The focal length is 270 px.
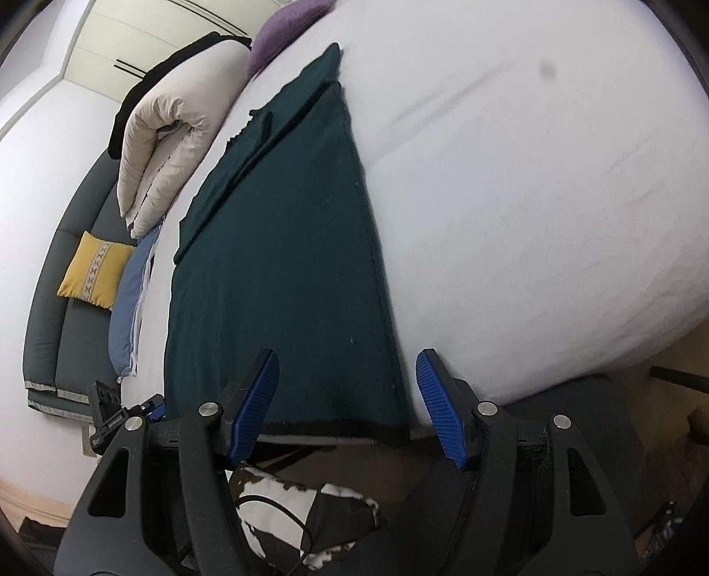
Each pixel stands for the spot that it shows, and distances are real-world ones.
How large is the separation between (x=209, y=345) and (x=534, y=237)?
0.989 ft

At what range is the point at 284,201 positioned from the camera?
9.63 inches

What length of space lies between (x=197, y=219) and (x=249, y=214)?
9.64 inches

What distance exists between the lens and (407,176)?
163 millimetres

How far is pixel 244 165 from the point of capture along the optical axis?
35.4cm

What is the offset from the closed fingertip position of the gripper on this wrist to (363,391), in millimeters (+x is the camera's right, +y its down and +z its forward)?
(7, 17, 3)

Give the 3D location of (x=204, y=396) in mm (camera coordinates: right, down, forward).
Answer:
(-153, 117, 246)

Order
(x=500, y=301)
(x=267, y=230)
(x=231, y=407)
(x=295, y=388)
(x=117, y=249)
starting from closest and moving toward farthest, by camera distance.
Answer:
(x=231, y=407) → (x=500, y=301) → (x=295, y=388) → (x=267, y=230) → (x=117, y=249)

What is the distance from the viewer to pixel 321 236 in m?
0.191

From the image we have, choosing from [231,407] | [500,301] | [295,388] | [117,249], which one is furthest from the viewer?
[117,249]

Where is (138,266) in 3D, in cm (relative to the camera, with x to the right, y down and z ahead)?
(-98.6, -9.5, 100.4)

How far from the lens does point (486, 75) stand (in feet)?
0.433

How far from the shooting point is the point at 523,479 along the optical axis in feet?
0.170

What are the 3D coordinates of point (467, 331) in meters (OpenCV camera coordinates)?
(0.054, 0.020, 0.115)

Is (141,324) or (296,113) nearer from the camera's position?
(296,113)

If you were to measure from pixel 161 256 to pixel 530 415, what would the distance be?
98.9 cm

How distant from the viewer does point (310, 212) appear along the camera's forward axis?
20.9 centimetres

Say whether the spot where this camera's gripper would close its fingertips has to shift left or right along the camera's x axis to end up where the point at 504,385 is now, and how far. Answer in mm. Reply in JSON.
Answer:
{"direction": "right", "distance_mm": 66}

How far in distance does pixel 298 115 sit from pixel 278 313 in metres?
0.252

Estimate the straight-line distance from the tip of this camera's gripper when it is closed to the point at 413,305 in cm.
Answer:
4.3

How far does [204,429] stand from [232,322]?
0.195 m

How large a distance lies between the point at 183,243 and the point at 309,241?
0.424 m

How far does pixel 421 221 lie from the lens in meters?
0.146

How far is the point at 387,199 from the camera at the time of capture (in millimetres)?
168

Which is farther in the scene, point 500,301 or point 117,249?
point 117,249

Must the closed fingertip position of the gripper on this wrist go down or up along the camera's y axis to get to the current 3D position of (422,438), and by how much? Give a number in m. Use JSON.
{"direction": "down", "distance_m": 0.040}
